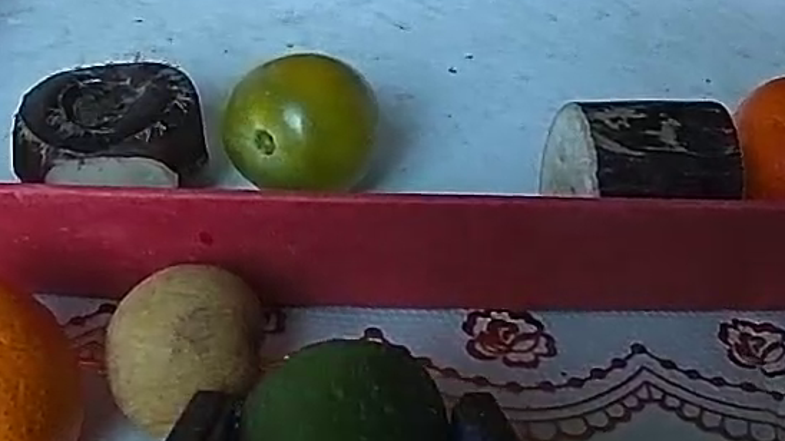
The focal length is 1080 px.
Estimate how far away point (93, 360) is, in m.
0.192
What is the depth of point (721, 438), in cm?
18.5
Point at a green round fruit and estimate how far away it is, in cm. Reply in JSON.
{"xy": [300, 119], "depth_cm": 22.2}
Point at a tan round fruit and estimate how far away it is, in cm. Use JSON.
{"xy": [185, 344], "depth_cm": 16.9}
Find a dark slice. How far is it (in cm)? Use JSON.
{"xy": [106, 123], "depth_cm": 22.1}
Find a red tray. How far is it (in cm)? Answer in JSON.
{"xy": [469, 241], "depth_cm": 19.7}
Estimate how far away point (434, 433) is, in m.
0.135
